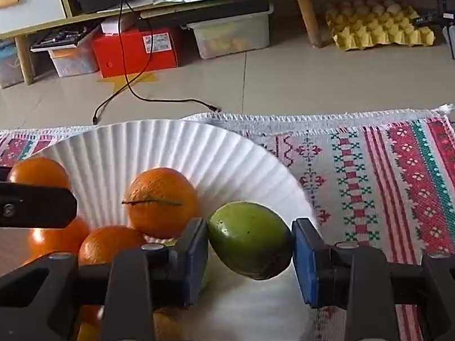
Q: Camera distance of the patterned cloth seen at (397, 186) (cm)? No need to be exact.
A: 24 cm.
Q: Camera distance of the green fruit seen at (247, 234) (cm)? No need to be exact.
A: 13 cm.
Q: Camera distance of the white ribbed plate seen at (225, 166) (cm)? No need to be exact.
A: 23 cm.
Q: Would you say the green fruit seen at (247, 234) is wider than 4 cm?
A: Nope.
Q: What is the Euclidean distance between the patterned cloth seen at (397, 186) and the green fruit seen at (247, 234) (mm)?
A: 142 mm.
